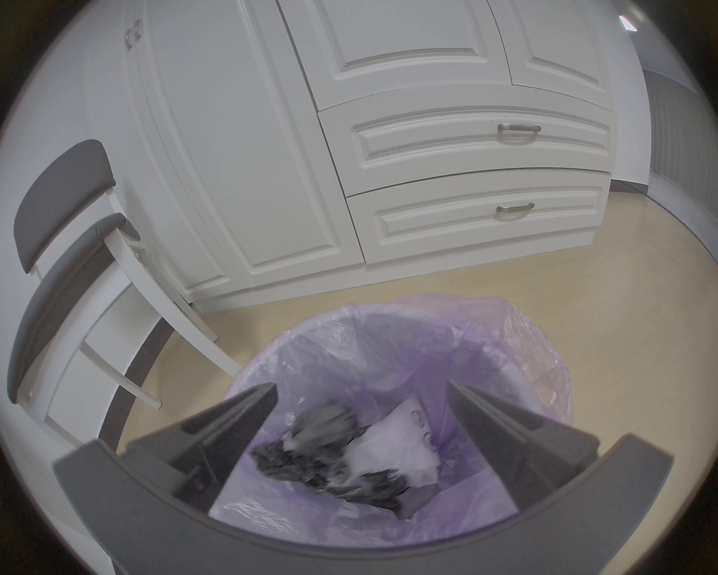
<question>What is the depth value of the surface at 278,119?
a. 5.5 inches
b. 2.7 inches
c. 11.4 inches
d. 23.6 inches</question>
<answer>c.</answer>
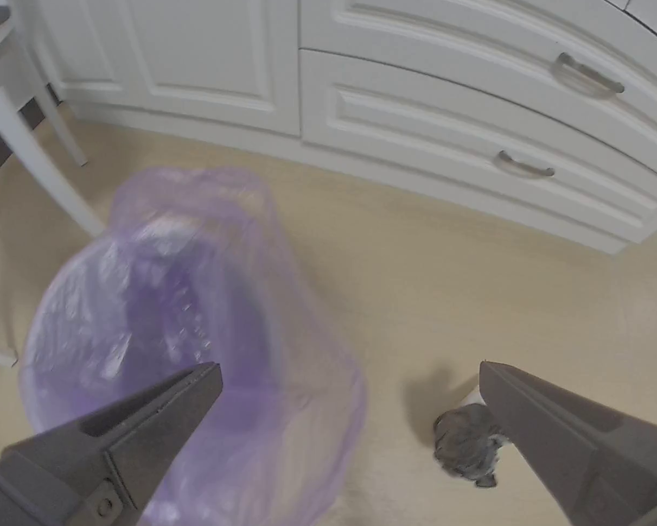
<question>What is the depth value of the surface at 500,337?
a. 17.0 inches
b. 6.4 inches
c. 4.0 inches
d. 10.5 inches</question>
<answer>a.</answer>
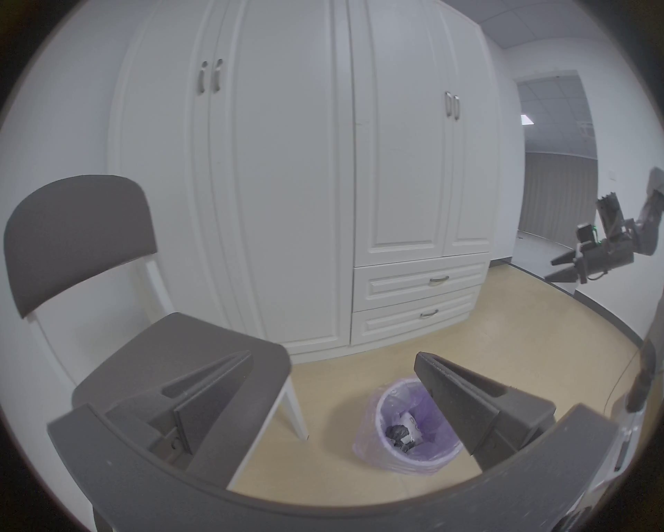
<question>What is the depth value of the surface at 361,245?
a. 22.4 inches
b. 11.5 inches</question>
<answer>a.</answer>
